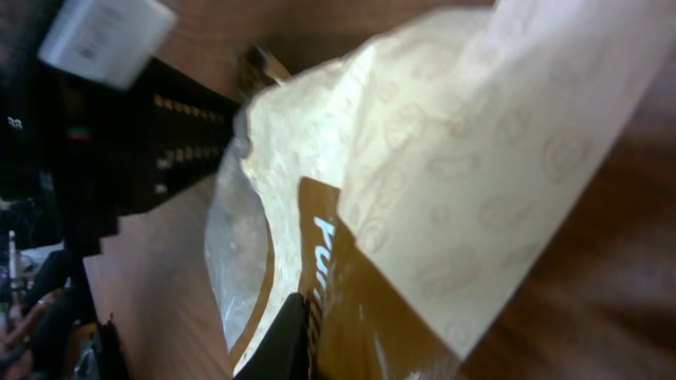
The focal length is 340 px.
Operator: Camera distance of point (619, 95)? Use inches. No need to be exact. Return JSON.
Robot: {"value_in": 4}
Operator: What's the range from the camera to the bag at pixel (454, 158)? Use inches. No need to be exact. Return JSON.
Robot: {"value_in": 5}
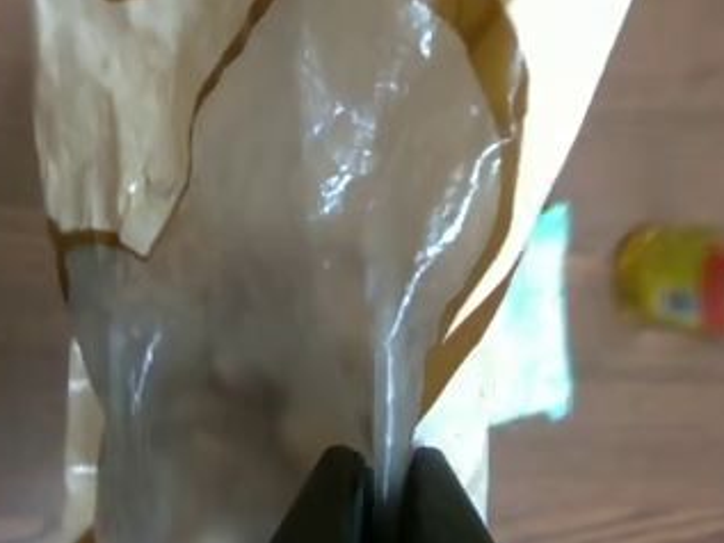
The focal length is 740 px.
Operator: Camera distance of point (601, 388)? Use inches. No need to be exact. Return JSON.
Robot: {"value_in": 18}
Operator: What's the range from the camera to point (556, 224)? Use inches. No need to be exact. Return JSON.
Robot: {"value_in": 17}
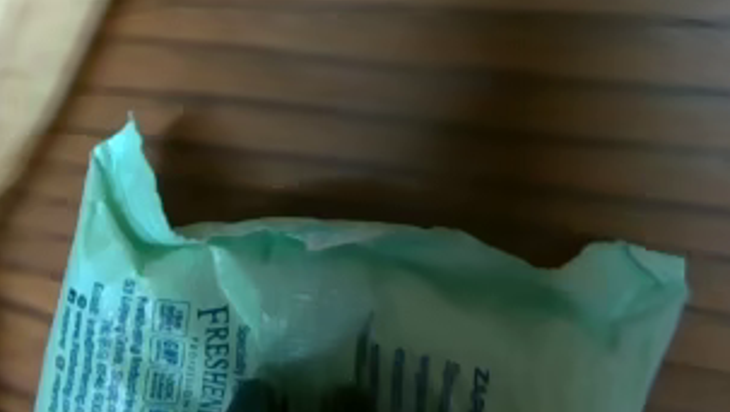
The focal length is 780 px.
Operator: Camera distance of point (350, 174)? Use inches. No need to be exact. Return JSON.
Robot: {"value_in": 5}
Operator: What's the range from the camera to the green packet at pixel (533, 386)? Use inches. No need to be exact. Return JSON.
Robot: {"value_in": 4}
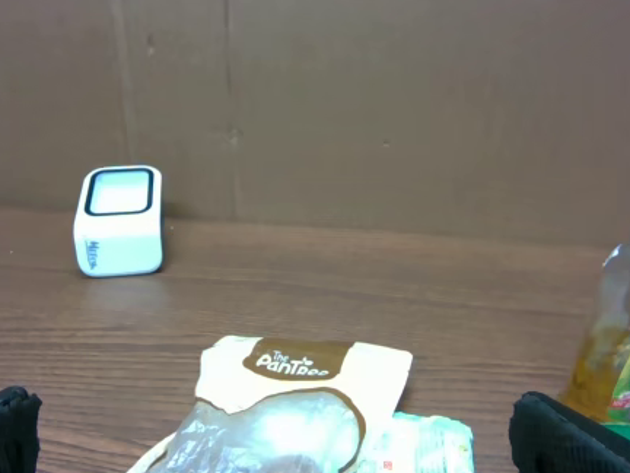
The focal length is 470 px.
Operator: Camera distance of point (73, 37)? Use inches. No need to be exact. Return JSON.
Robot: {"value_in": 23}
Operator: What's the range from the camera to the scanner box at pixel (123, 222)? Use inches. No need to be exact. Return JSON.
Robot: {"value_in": 19}
